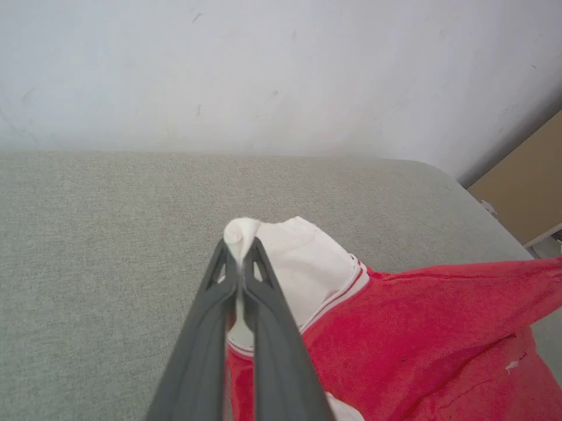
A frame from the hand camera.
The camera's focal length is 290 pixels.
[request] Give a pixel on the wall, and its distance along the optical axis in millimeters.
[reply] 228,71, 427 mm
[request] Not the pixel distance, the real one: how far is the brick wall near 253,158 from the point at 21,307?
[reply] Not in frame
